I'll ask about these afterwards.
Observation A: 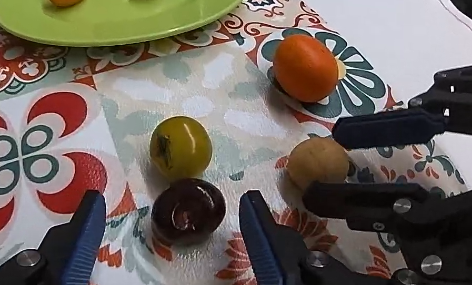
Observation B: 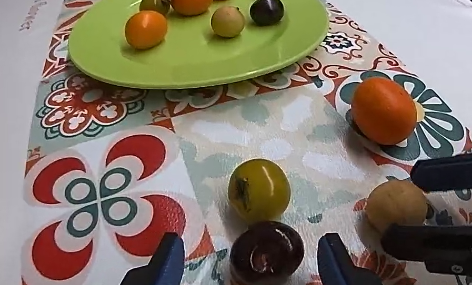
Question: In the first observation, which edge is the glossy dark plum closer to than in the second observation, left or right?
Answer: Left.

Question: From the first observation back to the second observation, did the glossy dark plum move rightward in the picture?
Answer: Yes.

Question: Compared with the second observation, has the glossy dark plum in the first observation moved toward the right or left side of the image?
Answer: Left.

